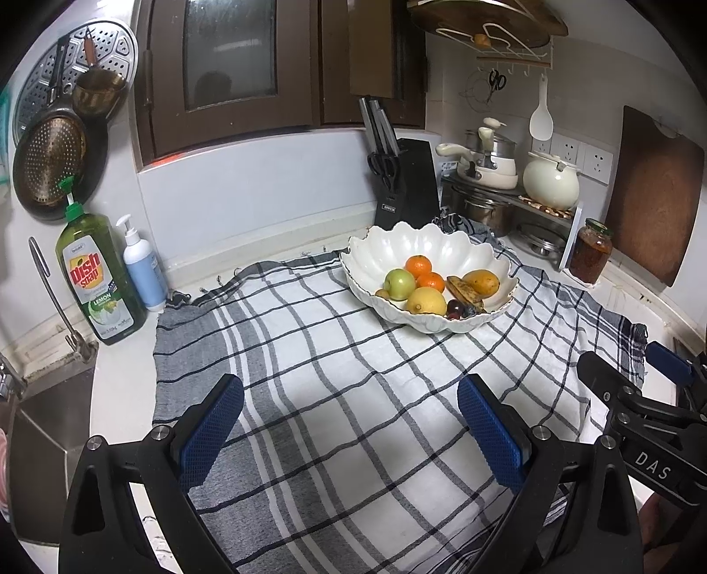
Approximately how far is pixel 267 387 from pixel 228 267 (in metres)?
0.322

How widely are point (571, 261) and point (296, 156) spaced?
27.36 inches

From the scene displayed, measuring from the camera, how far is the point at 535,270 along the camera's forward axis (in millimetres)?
490

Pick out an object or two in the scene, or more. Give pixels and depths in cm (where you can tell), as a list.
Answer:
- white scalloped bowl (389,256): 50.6 cm
- rack (543,208): 50.6 cm
- knife block (409,181): 54.3 cm
- dish soap bottle (100,283)
- spotted banana (464,294): 40.0 cm
- green apple (399,284): 40.0 cm

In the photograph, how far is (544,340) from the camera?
1.149ft

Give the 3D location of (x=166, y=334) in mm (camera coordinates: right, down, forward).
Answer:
(-297, 55, 365)

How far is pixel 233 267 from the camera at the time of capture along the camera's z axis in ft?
1.755

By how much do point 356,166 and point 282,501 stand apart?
25.45 inches

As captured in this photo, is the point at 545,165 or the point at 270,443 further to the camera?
the point at 545,165

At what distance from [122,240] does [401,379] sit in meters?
0.520

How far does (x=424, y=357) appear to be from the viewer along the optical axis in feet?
1.115

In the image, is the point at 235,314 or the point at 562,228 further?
the point at 562,228

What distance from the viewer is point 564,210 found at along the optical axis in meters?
0.502

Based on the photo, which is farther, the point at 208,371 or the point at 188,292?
the point at 188,292

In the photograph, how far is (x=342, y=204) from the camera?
633 mm

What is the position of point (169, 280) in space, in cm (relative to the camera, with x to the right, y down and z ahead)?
(-36.6, -3.9, 46.4)

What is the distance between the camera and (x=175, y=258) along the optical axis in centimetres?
46.3

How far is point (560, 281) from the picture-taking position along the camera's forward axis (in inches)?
19.28
